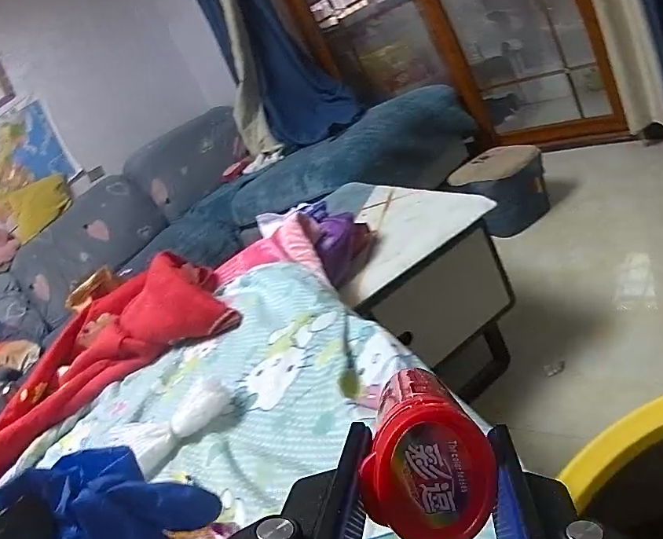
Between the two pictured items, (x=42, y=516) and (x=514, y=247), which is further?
(x=514, y=247)

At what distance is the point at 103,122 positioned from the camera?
9.638ft

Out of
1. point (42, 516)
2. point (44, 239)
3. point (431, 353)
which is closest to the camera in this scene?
point (42, 516)

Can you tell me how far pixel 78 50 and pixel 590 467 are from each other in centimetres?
364.4

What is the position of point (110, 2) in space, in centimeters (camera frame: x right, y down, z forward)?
(-173.8, -198.4, 292.7)

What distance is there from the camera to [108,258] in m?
2.556

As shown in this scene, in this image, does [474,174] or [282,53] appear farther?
[282,53]

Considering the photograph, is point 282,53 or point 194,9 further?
point 194,9

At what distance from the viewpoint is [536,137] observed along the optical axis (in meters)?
2.195

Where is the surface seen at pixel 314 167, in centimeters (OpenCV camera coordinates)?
(-7.4, -39.8, 186.8)

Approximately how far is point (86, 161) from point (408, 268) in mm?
2799

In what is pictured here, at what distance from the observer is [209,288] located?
31.15 inches

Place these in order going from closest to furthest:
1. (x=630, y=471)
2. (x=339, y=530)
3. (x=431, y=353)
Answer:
(x=339, y=530)
(x=630, y=471)
(x=431, y=353)

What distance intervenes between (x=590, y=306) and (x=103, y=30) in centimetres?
350.3

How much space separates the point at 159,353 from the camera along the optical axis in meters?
0.640

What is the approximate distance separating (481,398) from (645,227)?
774 millimetres

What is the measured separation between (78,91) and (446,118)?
2.431 m

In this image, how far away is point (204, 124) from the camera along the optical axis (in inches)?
122.77

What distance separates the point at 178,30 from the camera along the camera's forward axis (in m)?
3.176

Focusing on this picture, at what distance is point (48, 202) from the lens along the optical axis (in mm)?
2595

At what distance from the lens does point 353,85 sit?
2.788 metres

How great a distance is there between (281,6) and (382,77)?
77.3 centimetres

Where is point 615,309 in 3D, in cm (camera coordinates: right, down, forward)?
(68.9, 8.9, 102.8)
